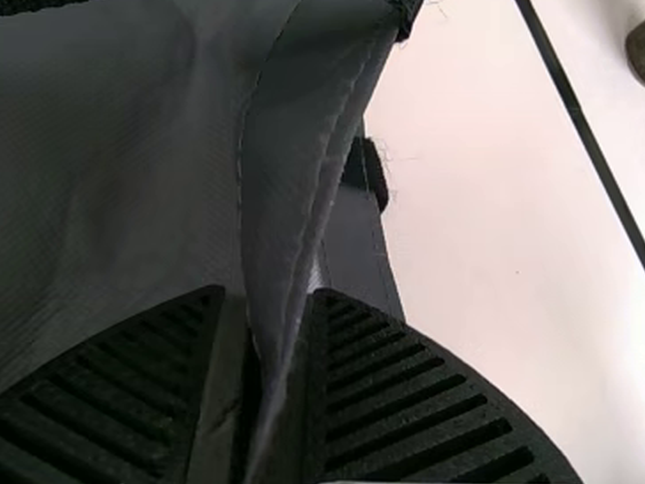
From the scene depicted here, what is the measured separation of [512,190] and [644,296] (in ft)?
0.488

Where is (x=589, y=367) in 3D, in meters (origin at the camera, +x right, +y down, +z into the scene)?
(0.192, 0.091, 0.499)

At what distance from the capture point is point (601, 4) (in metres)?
0.617

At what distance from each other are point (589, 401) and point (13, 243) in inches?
16.14

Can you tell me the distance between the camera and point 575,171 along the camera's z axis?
54.2 centimetres

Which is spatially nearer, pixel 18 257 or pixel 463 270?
pixel 18 257

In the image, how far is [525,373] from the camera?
0.467m

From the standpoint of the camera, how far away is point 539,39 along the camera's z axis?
563 millimetres

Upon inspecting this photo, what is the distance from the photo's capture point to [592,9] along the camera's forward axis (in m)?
0.608

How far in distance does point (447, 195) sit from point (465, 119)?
6.4 centimetres

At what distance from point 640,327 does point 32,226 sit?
0.466 metres

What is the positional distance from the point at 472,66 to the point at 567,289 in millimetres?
179

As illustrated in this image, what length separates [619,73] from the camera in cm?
60.5

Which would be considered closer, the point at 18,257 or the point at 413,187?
the point at 18,257

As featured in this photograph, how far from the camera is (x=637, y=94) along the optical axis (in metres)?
0.610

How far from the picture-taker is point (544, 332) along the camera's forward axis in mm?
485

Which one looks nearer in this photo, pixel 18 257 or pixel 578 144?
pixel 18 257

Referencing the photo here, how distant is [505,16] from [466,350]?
0.892 ft

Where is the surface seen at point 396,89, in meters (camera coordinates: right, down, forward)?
(0.050, -0.104, 0.472)

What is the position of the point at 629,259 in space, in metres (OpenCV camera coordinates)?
(0.244, 0.014, 0.549)

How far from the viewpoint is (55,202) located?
0.238 metres
